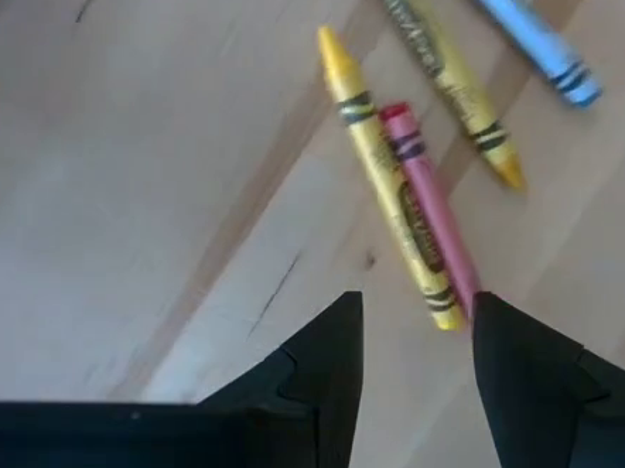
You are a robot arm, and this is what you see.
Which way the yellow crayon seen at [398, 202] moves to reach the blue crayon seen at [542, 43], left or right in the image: right.
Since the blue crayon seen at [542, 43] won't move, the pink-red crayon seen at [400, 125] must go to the right in the image to meet it.
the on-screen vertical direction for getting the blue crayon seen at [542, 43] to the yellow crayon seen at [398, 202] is down
